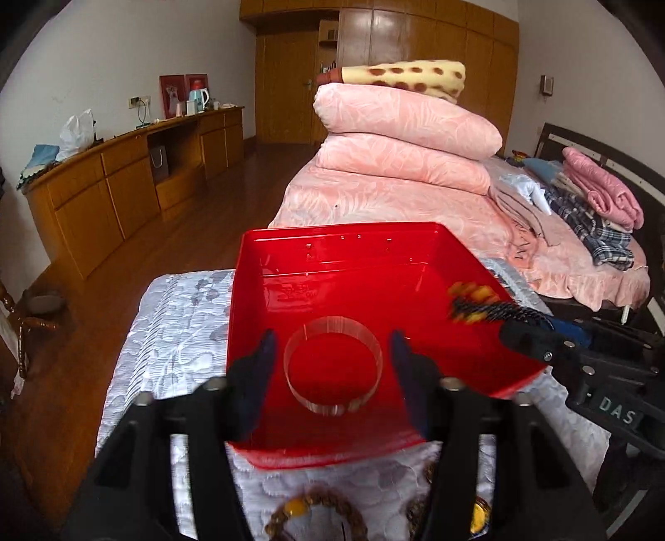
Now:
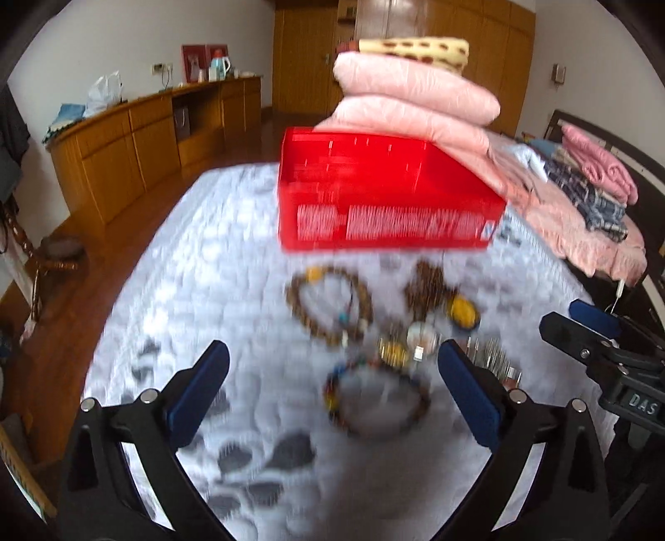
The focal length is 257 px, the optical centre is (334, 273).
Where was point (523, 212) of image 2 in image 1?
[529, 259]
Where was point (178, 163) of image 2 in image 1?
[158, 207]
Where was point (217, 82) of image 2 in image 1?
[196, 116]
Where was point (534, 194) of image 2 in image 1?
[542, 238]
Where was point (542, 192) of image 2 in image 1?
[548, 233]
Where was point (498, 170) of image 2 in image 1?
[502, 213]
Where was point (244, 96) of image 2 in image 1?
[225, 129]
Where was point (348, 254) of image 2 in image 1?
[338, 464]
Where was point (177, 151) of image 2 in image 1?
[156, 194]
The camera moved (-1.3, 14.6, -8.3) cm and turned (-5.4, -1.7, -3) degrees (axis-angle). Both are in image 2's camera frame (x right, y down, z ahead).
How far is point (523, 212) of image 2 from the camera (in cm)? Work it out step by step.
Same point in image 1: (529, 259)
Lens distortion: too large to triangulate
Depth by eye ≈ 71.0 cm
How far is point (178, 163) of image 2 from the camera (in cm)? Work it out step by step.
Same point in image 1: (158, 207)
Lens distortion: too large to triangulate
Depth by eye ≈ 144.6 cm
